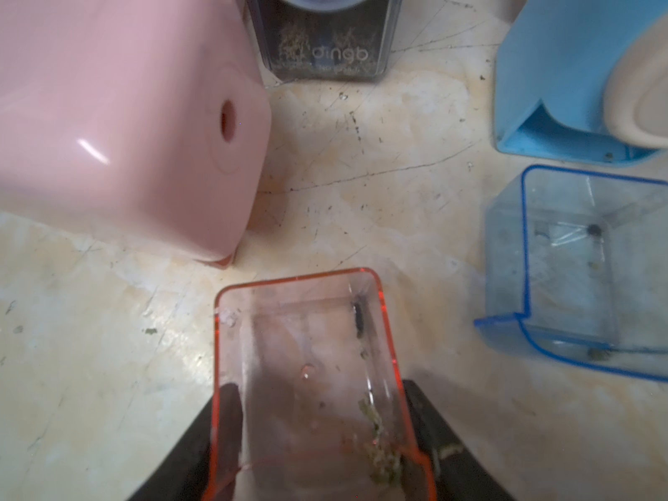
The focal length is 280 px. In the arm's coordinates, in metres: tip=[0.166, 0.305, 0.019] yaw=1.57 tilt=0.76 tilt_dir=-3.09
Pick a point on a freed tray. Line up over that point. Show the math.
Freed tray: at (301, 346)
Spot straight below the gripper: (316, 402)
Offset right in the picture ≈ -0.006 m
Offset up in the picture ≈ 0.018 m
Picture right, in the arm's axes = (cos(yaw), sin(yaw)) = (cos(1.57), sin(1.57)) = (0.001, 1.000)
Picture up, in the arm's axes = (-sin(yaw), cos(yaw)) = (-1.000, 0.001)
Move = offset right * picture right + offset up * picture up = -0.006 * (0.001, 1.000) + 0.018 * (-1.000, 0.001) = (-0.018, -0.006) m
New position = tip + move = (0.166, 0.305) + (-0.018, -0.006) = (0.148, 0.299) m
Length of the move = sqrt((-0.018)^2 + (-0.006)^2) = 0.019 m
Already lined up (within 0.02 m)? 0.019 < 0.02, so yes
